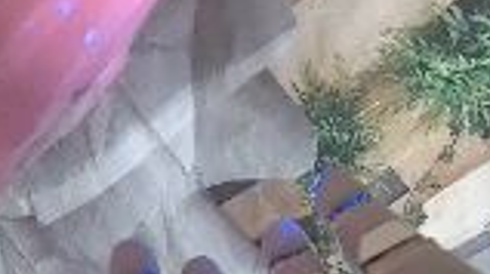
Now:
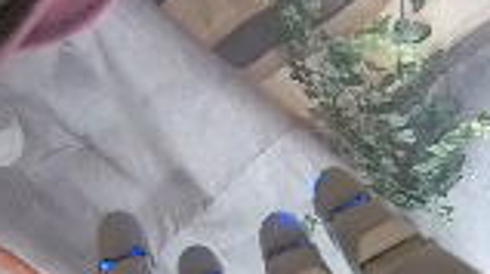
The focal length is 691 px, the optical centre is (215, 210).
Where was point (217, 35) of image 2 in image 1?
[260, 231]
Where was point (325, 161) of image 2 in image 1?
out of view
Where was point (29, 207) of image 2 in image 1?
out of view
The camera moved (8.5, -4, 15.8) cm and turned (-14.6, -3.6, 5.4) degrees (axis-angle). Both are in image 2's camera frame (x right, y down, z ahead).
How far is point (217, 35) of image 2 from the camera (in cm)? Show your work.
In image 1: (260, 231)
Lens distortion: small, but non-square pixels can throw off triangulation
Depth by eye ≈ 55.4 cm
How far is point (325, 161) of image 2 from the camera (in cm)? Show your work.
In image 1: out of view, so can't triangulate
Depth by eye ≈ 62.9 cm
